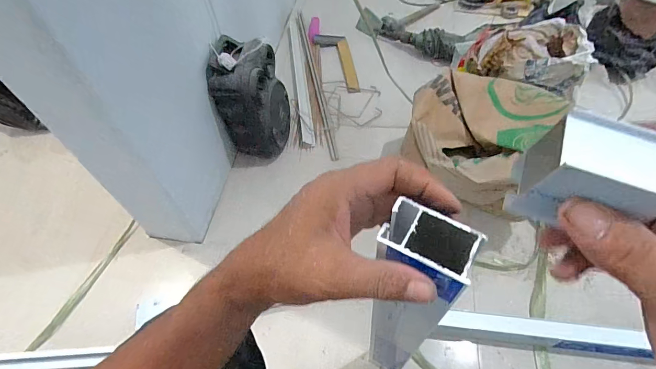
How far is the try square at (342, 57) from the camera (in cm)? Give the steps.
Edge pixels: (317, 34), (359, 91)
Real size ≈ 24.2 cm
Size in the image = √((359 − 317)² + (91 − 34)²) = 71 px
Focal length ≈ 360 px
Depth = focal length × real size / size in the image = 360 × 24.2 / 71 = 122.7 cm
